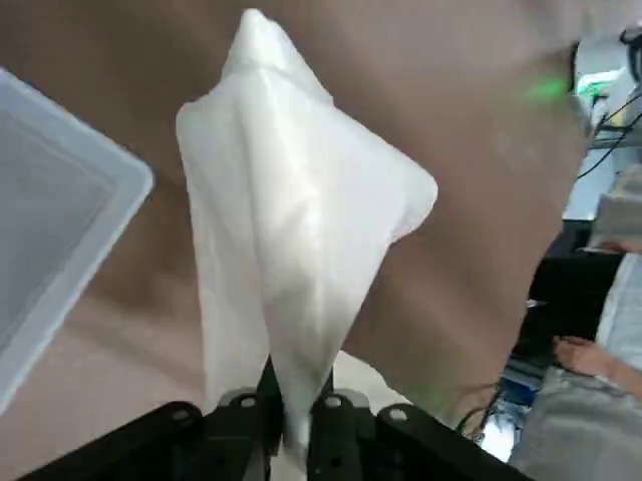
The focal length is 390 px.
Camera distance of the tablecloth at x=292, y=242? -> 4.8 inches.
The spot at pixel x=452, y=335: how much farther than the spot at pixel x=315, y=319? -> 24.3 inches.
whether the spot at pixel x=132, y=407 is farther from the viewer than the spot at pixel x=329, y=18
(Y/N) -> N.
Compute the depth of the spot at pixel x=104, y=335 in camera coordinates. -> 15.3 inches.
